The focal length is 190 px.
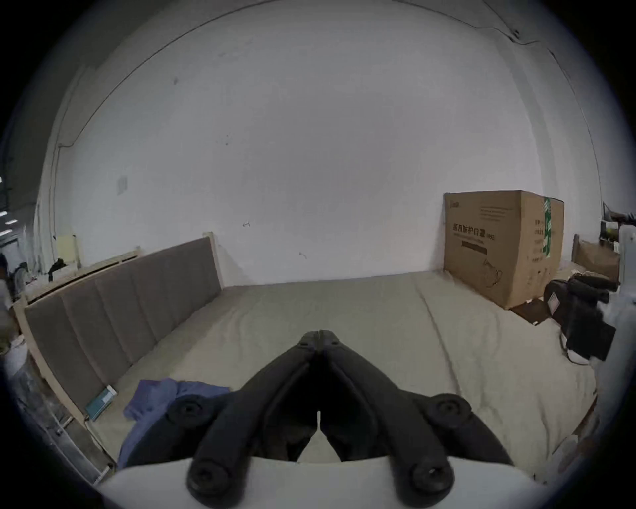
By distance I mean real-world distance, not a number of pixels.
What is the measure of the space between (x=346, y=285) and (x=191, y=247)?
0.880m

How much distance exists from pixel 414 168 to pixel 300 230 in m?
0.774

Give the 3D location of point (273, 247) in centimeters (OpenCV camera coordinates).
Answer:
(-27.0, -4.6, 111.1)

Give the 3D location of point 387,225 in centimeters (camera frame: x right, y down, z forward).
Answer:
(40.1, -17.2, 104.0)

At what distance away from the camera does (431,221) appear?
40.03 inches

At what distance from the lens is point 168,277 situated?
0.684 meters

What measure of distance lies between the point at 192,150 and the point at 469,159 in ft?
6.172

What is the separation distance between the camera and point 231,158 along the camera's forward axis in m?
0.994

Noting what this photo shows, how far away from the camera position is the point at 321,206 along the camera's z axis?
103.6 cm

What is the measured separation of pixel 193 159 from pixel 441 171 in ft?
5.328

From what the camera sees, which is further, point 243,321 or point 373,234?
point 373,234

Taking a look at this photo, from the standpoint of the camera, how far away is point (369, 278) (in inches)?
42.69

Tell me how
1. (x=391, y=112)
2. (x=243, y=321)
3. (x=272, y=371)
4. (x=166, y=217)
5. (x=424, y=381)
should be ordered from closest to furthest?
(x=272, y=371) < (x=424, y=381) < (x=243, y=321) < (x=391, y=112) < (x=166, y=217)

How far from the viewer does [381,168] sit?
961mm

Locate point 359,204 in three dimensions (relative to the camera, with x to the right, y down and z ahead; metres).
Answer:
(0.230, -0.286, 1.022)

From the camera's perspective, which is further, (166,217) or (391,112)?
(166,217)

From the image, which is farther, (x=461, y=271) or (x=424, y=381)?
(x=461, y=271)

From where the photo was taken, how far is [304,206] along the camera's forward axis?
104.1 centimetres

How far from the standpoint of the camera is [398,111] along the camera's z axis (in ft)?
2.800

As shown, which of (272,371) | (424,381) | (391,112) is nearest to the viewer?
(272,371)

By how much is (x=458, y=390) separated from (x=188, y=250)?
4.011 ft

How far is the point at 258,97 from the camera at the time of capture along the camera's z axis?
34.57 inches

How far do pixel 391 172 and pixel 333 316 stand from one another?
84.0 cm
